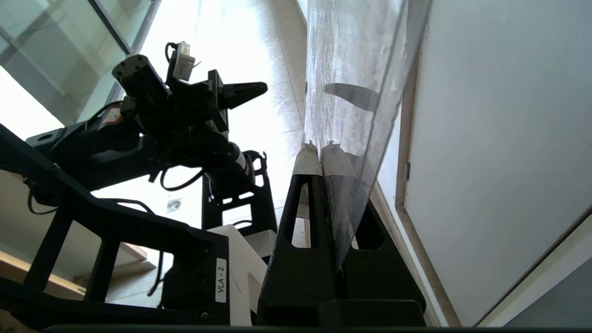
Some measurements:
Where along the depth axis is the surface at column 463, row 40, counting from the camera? 52.8 centimeters.
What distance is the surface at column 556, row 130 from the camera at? 38.9 centimeters.
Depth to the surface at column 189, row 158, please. 45.3 centimeters.
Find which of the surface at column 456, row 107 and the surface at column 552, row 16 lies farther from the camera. The surface at column 456, row 107.
